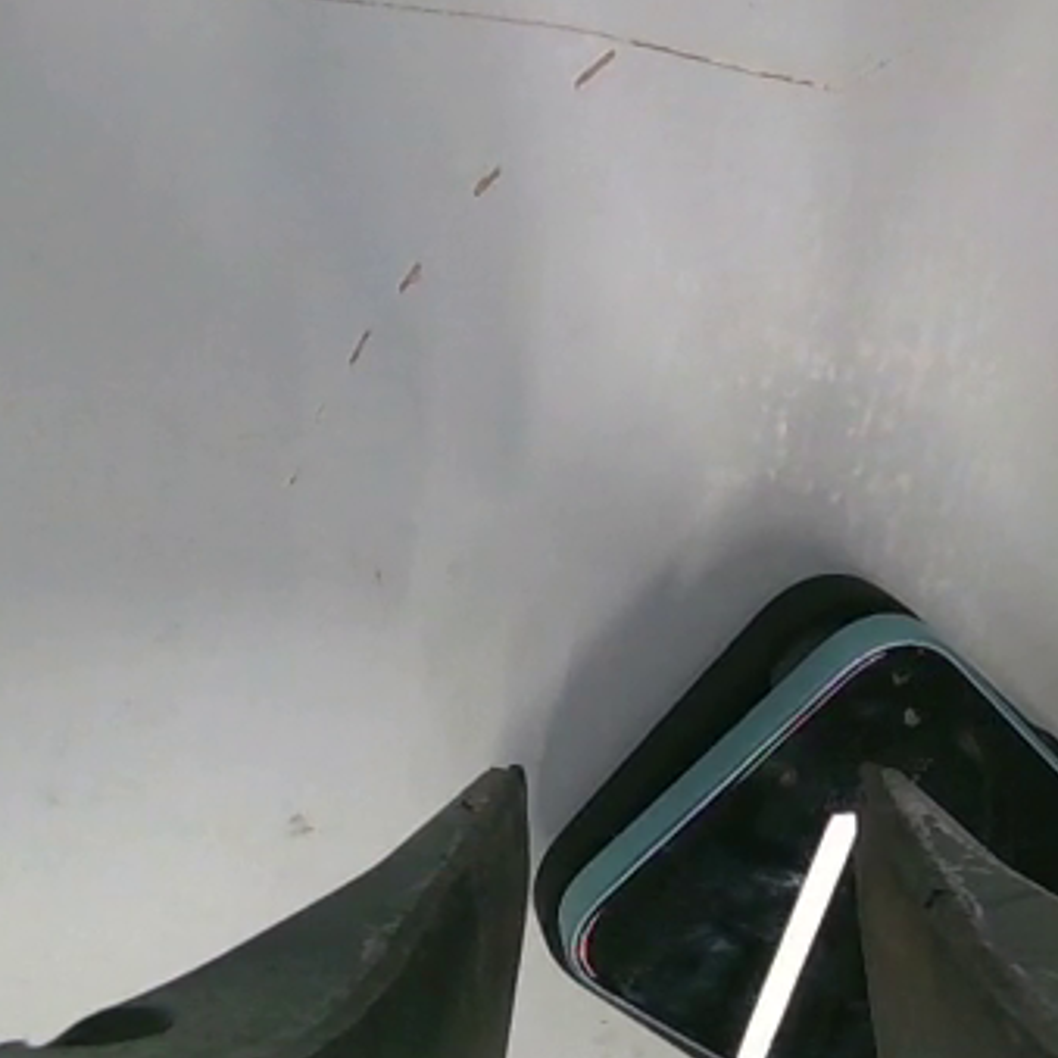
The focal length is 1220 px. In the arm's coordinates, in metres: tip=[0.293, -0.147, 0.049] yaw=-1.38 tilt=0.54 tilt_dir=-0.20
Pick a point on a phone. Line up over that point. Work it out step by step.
Phone: pixel (700, 887)
Where the gripper would land: (622, 664)
Gap right in the picture ≈ 0.008 m
Gap up in the picture ≈ -0.029 m
Picture right, in the arm's axes = (cos(yaw), sin(yaw)) = (cos(-1.38), sin(-1.38)) = (0.190, -0.982)
Picture up, in the arm's axes = (-sin(yaw), cos(yaw)) = (0.982, 0.190)
Move = gap right * picture right + gap up * picture up = 0.008 * (0.190, -0.982) + (-0.029) * (0.982, 0.190) = (-0.027, -0.013) m
New position = tip + move = (0.293, -0.147) + (-0.027, -0.013) = (0.266, -0.160) m
Length of the move = sqrt((-0.027)^2 + (-0.013)^2) = 0.030 m
Lined up already (within 0.02 m)? 0.030 >= 0.02, so no
